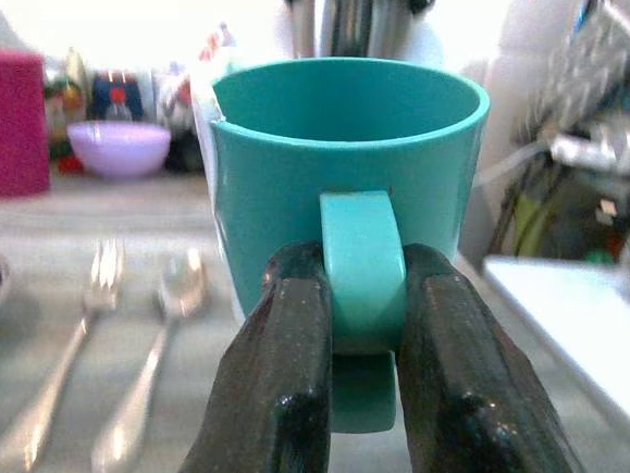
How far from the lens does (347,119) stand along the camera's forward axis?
163 millimetres

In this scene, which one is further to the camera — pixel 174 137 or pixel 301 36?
pixel 174 137

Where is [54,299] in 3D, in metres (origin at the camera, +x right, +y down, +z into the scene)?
(-0.181, 0.044, 0.307)

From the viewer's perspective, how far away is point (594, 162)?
24.62 inches

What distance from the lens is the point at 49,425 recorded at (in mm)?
208

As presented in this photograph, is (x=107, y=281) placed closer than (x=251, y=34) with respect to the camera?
Yes

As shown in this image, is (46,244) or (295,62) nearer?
(295,62)

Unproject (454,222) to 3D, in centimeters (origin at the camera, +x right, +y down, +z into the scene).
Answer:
(3.4, -0.4, 10.8)

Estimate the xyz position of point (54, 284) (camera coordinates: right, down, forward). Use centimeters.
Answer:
(-19.2, 3.5, 32.4)

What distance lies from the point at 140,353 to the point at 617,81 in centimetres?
71.8

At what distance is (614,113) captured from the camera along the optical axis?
0.640 metres

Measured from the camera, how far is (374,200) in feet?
0.290

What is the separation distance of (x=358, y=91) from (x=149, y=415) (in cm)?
18.1

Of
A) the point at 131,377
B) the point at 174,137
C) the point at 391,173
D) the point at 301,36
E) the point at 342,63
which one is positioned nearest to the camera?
the point at 391,173

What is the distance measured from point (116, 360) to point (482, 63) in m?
0.780

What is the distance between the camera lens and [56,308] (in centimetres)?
29.8

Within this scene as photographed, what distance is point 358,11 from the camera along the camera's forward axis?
561 millimetres

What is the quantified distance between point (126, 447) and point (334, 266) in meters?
0.175

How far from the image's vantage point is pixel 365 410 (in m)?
0.088

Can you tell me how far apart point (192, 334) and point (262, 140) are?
0.219m

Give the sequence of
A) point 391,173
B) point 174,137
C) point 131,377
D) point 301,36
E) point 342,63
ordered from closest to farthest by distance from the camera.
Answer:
point 391,173 < point 342,63 < point 131,377 < point 301,36 < point 174,137

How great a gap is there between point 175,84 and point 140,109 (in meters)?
0.079

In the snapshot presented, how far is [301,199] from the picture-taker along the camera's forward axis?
0.094 m
